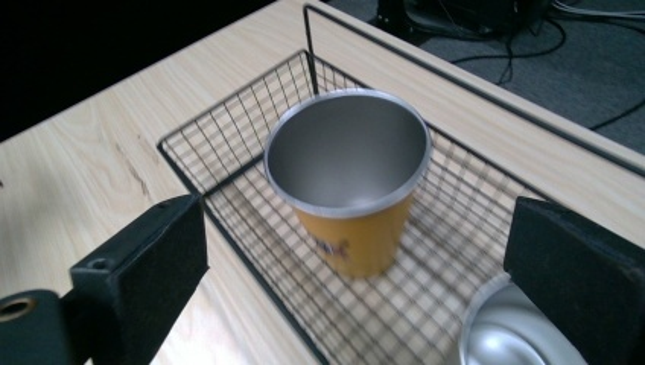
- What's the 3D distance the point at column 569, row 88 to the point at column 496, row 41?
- The distance is about 36.2 centimetres.
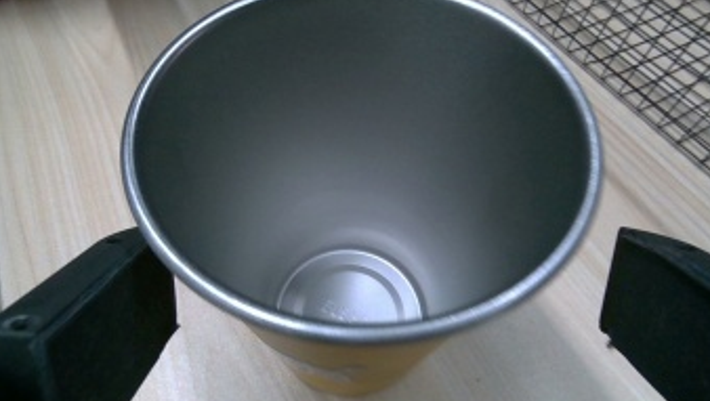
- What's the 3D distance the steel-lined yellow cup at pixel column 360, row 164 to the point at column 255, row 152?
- The distance is about 3.6 centimetres.
